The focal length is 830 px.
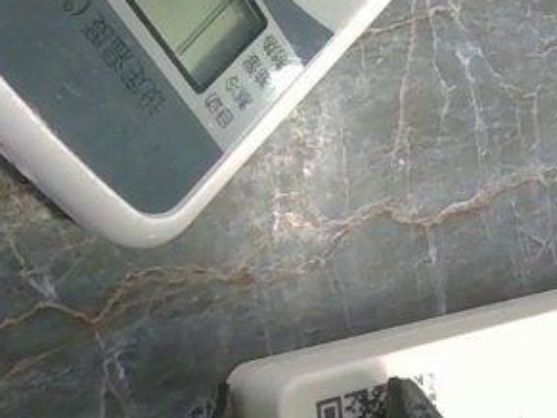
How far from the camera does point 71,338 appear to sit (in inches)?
5.20

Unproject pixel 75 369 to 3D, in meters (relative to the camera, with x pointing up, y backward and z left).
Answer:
(-0.026, -0.134, 0.033)

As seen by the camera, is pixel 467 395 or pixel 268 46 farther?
pixel 467 395

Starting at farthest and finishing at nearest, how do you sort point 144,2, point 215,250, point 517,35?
1. point 517,35
2. point 215,250
3. point 144,2

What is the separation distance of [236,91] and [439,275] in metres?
0.075

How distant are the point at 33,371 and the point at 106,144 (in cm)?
4.1

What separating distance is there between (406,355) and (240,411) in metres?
0.032

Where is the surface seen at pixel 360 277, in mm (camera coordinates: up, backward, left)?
(-14, -165, -17)

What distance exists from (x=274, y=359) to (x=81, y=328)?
1.43 inches

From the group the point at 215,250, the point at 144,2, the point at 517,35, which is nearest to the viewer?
the point at 144,2

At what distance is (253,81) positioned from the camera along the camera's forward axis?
4.89 inches

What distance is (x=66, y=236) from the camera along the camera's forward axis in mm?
129

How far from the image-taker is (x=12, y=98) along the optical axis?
0.344 ft

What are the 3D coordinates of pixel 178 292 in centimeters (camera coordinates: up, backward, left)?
(-1.4, -14.2, 1.7)

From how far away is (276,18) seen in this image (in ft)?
0.408

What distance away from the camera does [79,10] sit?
108 millimetres

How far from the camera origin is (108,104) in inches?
4.41

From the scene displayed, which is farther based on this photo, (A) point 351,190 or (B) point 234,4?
(A) point 351,190

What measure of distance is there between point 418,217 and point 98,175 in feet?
0.261

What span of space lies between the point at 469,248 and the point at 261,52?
0.261ft

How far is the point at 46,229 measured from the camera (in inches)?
5.01

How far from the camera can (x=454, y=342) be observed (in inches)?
6.11

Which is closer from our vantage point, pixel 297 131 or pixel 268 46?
pixel 268 46
